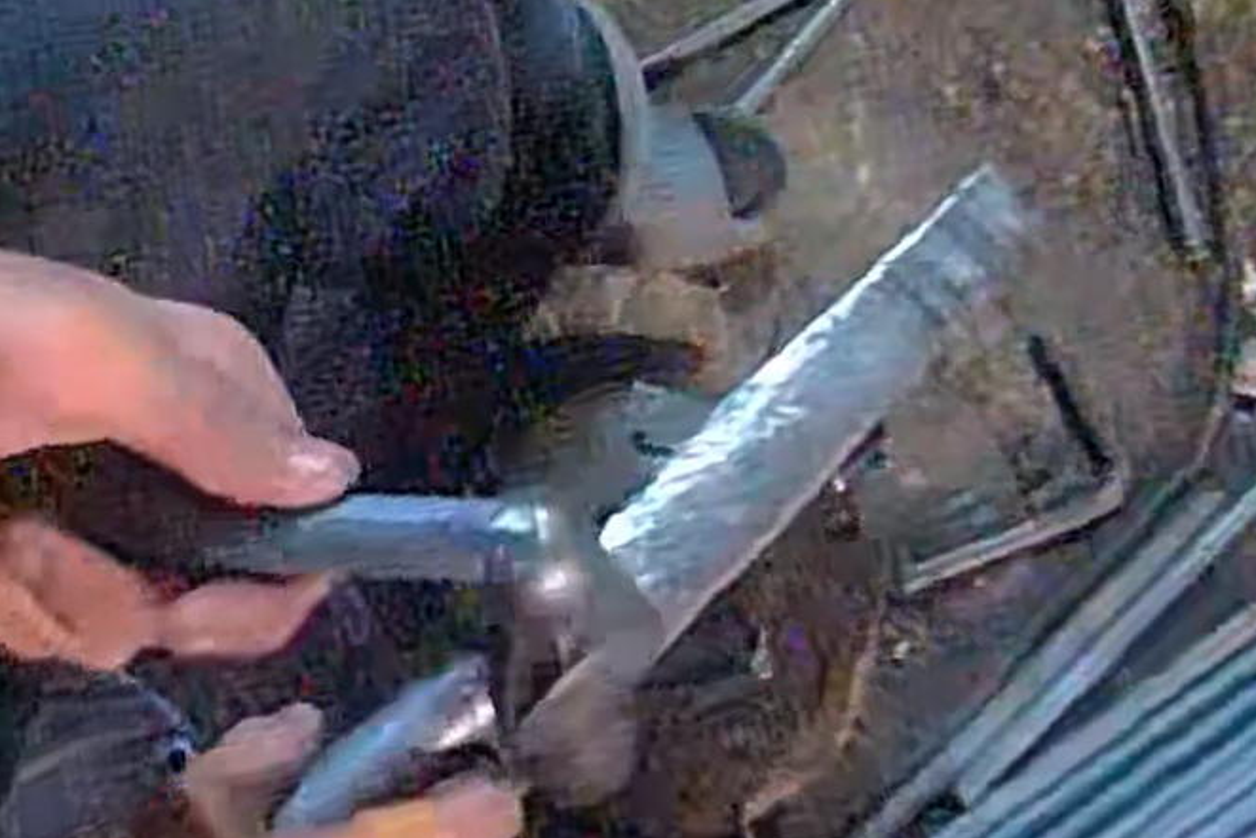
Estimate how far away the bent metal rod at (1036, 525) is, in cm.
85.1
